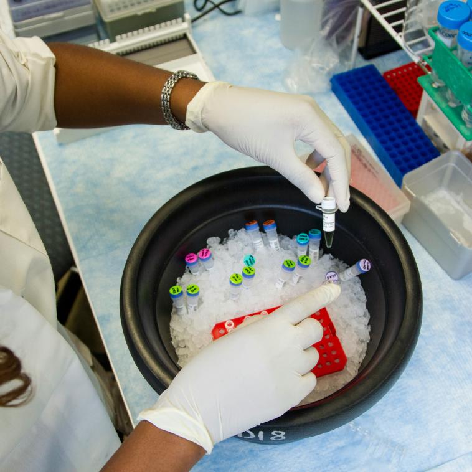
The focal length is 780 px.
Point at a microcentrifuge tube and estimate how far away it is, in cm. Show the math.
Pixel: (328, 218)
Endpoints: (327, 197), (328, 248)
Size in pixels = √((328 - 327)² + (248 - 197)²) = 51 px
Physical size ≈ 5.0 cm
Distance from the camera = focal length · physical size / size in pixels = 780 · 5.0 / 51 = 76.5 cm
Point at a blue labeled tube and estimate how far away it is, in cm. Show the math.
Pixel: (314, 244)
Endpoints: (314, 261), (315, 229)
Size in pixels = √((315 - 314)² + (261 - 229)²) = 32 px
Physical size ≈ 3.4 cm
Distance from the camera = focal length · physical size / size in pixels = 780 · 3.4 / 32 = 82.9 cm
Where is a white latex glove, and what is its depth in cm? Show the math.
Pixel: (245, 375)
Endpoints: (170, 431), (340, 291)
Size in pixels = √((340 - 170)² + (431 - 291)²) = 220 px
Physical size ≈ 19.2 cm
Distance from the camera = focal length · physical size / size in pixels = 780 · 19.2 / 220 = 68.1 cm
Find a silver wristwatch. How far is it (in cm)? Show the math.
Pixel: (167, 98)
Endpoints: (170, 125), (177, 70)
Size in pixels = √((177 - 170)² + (125 - 70)²) = 55 px
Physical size ≈ 5.6 cm
Distance from the camera = focal length · physical size / size in pixels = 780 · 5.6 / 55 = 79.4 cm
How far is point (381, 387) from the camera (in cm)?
65.7
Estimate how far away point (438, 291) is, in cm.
83.9
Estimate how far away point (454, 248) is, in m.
0.82
